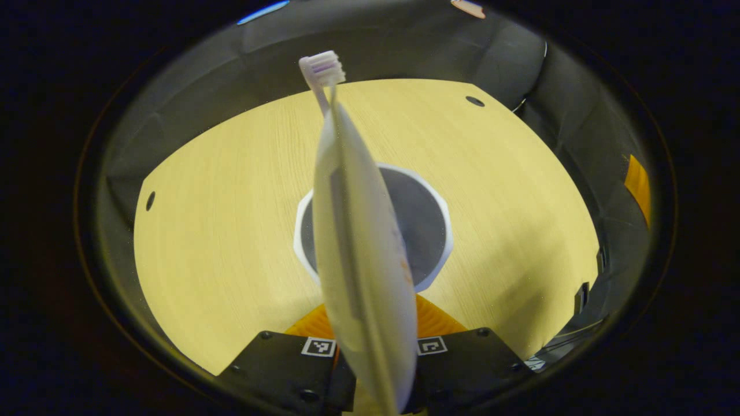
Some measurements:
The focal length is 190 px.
**Question:** i need the depth for the point at <436, 175>
A: 0.347 m
B: 0.248 m
C: 0.486 m
**Answer:** B

**Question:** i need the depth for the point at <257, 130>
A: 0.458 m
B: 0.282 m
**Answer:** B

**Question:** i need the depth for the point at <262, 111>
A: 0.165 m
B: 0.307 m
**Answer:** B

**Question:** i need the depth for the point at <230, 173>
A: 0.113 m
B: 0.246 m
**Answer:** B

**Question:** i need the depth for the point at <496, 160>
A: 0.400 m
B: 0.276 m
C: 0.190 m
D: 0.131 m
**Answer:** B

**Question:** i need the depth for the point at <373, 87>
A: 0.333 m
B: 0.610 m
**Answer:** A

**Question:** Work out how far the point at <377, 86> is from the camera's viewpoint.
A: 0.550 m
B: 0.337 m
**Answer:** B

**Question:** Give an estimate of the distance between the point at <262, 111> and the point at <230, 173>.
A: 0.022 m
B: 0.094 m
C: 0.194 m
D: 0.046 m
**Answer:** C

